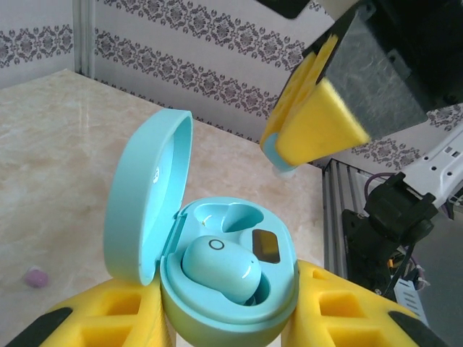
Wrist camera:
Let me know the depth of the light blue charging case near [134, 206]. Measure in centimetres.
Its depth is about 5.6 cm.

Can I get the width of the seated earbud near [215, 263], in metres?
Approximately 0.013 m.

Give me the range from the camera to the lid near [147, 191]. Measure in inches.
It's about 2.2 in away.

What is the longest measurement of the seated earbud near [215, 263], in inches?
Best guess, 0.8 in.

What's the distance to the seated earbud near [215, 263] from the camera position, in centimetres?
Roughly 7.1 cm.

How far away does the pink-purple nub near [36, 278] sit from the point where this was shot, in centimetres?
Roughly 30.0 cm from the viewpoint.

